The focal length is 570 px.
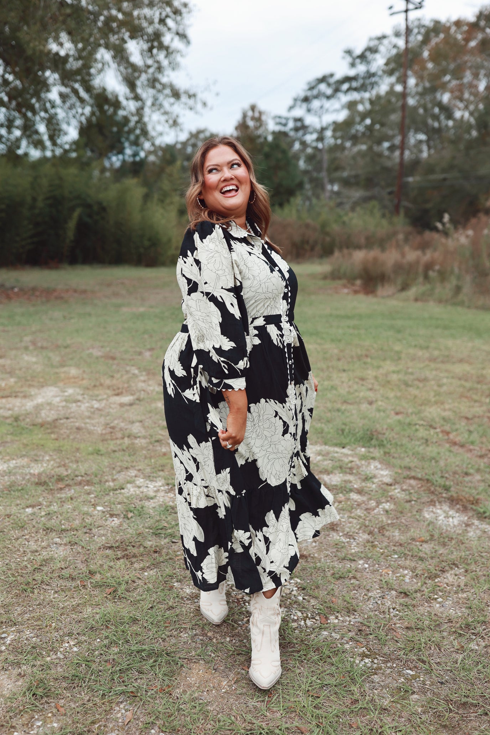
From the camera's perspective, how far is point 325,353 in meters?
5.78

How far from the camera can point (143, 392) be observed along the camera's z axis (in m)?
4.37

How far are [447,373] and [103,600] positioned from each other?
401 centimetres

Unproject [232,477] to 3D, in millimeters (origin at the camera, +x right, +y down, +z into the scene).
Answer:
(-34, 305, 1576)

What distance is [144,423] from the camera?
3729 mm

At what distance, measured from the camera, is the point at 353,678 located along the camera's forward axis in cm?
161

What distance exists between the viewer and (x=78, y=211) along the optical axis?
1452 centimetres

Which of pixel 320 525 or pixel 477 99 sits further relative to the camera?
pixel 477 99

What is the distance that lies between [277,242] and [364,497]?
603 inches

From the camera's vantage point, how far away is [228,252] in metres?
1.49

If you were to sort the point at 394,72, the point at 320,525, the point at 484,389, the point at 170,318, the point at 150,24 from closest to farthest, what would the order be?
the point at 320,525 → the point at 484,389 → the point at 170,318 → the point at 150,24 → the point at 394,72

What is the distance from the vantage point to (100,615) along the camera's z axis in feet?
6.04

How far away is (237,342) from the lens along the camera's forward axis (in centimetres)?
146

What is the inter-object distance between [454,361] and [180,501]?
4482mm

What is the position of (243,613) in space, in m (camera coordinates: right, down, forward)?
(0.00, 0.83, 1.92)

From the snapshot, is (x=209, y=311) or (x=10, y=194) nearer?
(x=209, y=311)

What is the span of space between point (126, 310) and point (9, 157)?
637cm

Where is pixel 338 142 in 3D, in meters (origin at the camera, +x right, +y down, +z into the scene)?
(6.74, -16.18, 40.98)

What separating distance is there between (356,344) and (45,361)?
10.5 feet

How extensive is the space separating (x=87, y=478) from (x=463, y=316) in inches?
264

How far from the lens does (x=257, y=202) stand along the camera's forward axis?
1719mm

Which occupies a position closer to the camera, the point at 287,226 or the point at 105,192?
the point at 105,192

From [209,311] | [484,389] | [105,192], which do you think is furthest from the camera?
[105,192]
